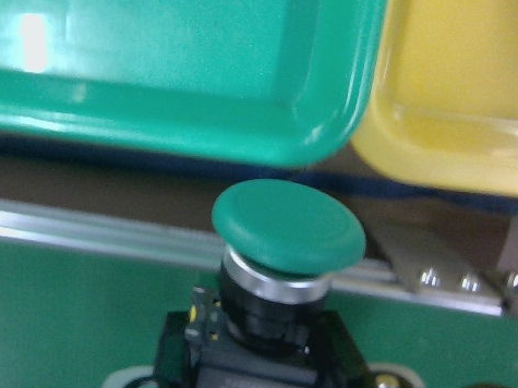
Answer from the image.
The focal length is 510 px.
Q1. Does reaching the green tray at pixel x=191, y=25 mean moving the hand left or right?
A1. left

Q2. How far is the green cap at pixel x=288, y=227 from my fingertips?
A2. 4.5 centimeters

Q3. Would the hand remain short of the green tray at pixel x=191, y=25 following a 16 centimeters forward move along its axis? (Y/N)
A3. N

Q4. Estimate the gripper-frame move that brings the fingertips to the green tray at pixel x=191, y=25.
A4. 2.1 centimeters to the left, 10.7 centimeters up, 6.6 centimeters forward

